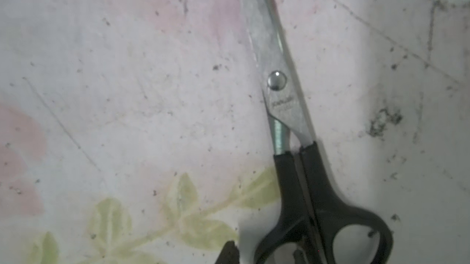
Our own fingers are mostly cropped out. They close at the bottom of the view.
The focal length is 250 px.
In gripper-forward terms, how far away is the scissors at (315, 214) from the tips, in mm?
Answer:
7mm in the pointing direction.
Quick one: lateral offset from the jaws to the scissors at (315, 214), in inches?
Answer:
Something like 0.8in right.
